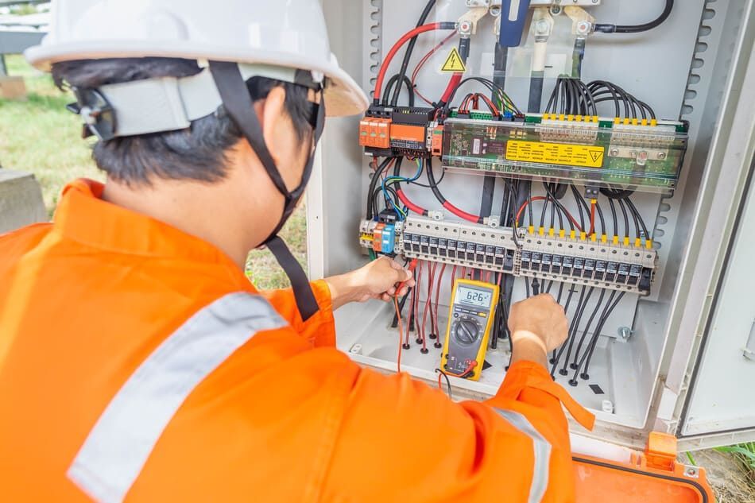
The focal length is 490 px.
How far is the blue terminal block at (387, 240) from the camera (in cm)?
147.1
